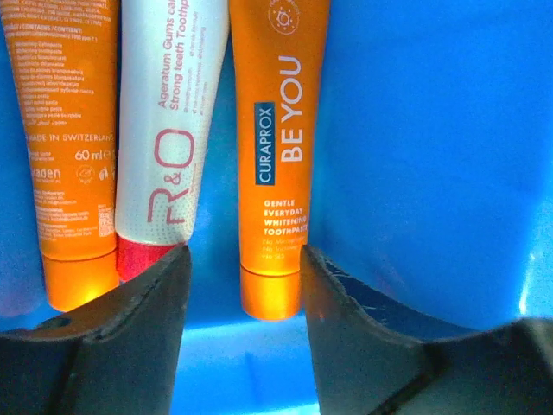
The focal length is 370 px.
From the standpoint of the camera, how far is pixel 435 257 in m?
0.109

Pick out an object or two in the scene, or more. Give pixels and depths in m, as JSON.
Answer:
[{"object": "white tube", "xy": [166, 130], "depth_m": 0.133}, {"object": "plain orange tube", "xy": [62, 138], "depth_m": 0.125}, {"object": "blue bin", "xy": [438, 156], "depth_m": 0.104}, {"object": "Curaprox tube", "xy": [276, 164], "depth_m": 0.137}]

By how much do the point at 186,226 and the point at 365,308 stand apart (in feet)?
0.274

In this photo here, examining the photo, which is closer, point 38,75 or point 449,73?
point 449,73

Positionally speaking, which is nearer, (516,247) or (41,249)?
(516,247)

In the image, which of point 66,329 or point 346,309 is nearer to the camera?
point 66,329

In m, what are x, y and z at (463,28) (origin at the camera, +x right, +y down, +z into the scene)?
(0.045, -0.043, 0.094)

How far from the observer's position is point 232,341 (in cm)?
18.4

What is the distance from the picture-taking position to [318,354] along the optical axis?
117 millimetres

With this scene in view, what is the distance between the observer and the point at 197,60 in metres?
0.134

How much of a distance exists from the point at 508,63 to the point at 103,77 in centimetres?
12.3

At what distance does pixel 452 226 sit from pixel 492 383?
0.212ft

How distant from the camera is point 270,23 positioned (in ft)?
0.413

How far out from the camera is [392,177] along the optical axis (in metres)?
0.126

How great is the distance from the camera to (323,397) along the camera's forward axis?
111 millimetres

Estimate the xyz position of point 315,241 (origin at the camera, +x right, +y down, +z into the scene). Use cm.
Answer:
(1.9, 1.7, 18.7)

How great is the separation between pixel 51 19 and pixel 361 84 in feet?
0.368

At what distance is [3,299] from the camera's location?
12.4 centimetres
